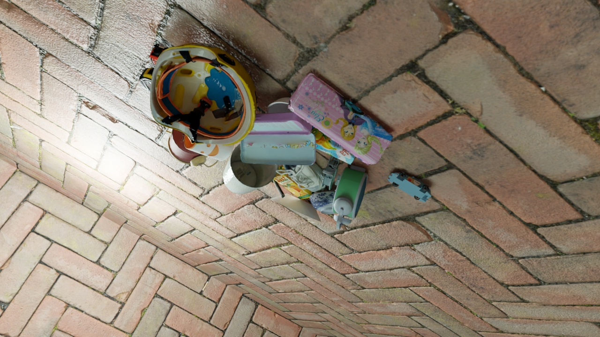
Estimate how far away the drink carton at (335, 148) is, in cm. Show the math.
Edges: (311, 132), (353, 162)
Real span ~ 12.0 cm
Span in the image = sqrt((353 - 311)**2 + (162 - 132)**2) = 52 px
Focal length ~ 430 px
Distance from the camera = focal length * real span / span in the image = 430 * 12.0 / 52 = 99.2 cm
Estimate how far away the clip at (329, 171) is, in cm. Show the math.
Edges: (333, 156), (325, 187)
Real span ~ 8.1 cm
Span in the image = sqrt((333 - 325)**2 + (187 - 156)**2) = 32 px
Distance from the camera = focal length * real span / span in the image = 430 * 8.1 / 32 = 108.8 cm
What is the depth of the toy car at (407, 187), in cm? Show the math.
Edges: (391, 173), (430, 197)
Real span ~ 11.1 cm
Span in the image = sqrt((430 - 391)**2 + (197 - 173)**2) = 46 px
Distance from the camera = focal length * real span / span in the image = 430 * 11.1 / 46 = 103.8 cm
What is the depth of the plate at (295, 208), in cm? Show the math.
Edges: (273, 197), (320, 220)
Real span ~ 16.2 cm
Span in the image = sqrt((320 - 273)**2 + (220 - 197)**2) = 52 px
Distance from the camera = focal length * real span / span in the image = 430 * 16.2 / 52 = 134.0 cm
